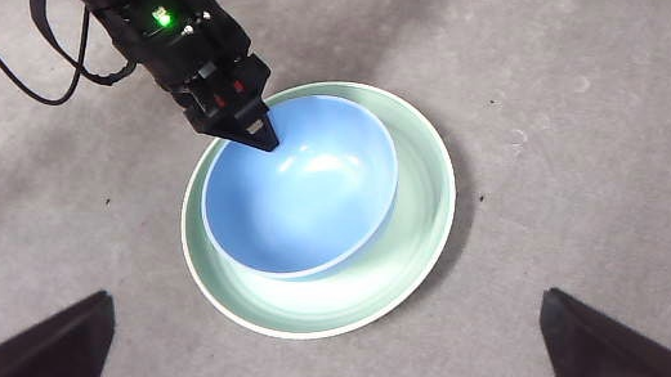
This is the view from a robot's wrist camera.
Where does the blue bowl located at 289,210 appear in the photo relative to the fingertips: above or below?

above

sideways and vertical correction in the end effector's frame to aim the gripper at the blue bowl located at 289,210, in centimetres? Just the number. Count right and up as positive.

[-2.9, -11.2]

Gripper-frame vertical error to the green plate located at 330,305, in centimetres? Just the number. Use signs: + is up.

-15.9

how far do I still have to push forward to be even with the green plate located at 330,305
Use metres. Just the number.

0.233

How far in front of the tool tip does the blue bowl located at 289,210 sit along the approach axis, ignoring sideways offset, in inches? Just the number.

11.2

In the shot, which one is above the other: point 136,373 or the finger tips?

the finger tips

